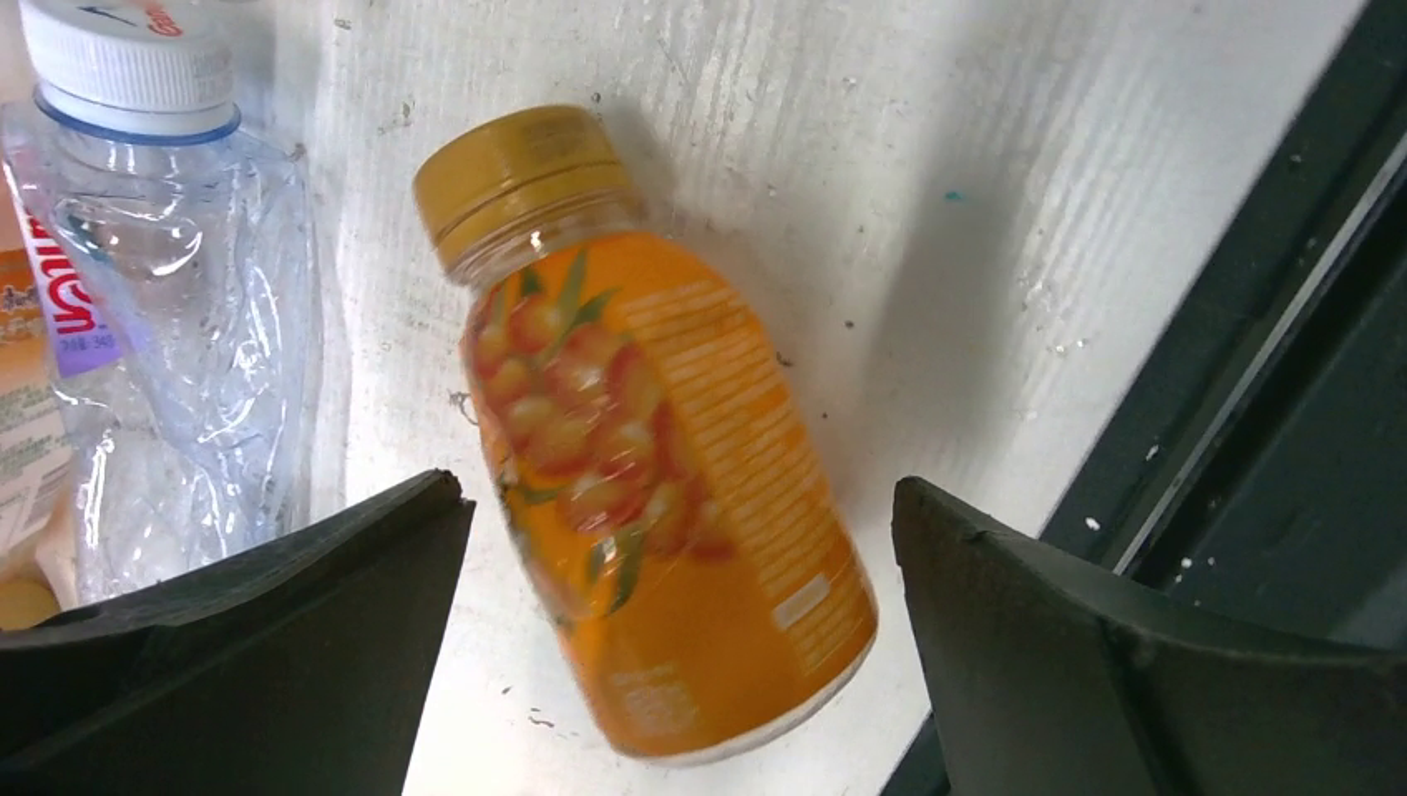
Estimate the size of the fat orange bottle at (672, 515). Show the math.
True size ≈ 11.8 cm
Edges: (507, 117), (766, 740)
Size in pixels = √((766 − 507)² + (740 − 117)²) = 675 px
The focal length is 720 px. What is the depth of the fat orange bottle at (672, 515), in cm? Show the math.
Distance from the camera = focal length × true size ÷ size in pixels = 720 × 11.8 ÷ 675 = 12.6 cm
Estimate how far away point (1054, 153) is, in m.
0.140
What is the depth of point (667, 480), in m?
0.115
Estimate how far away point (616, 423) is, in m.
0.116
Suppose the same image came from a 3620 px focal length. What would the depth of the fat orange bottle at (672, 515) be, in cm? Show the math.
Distance from the camera = focal length × true size ÷ size in pixels = 3620 × 11.8 ÷ 675 = 63.3 cm
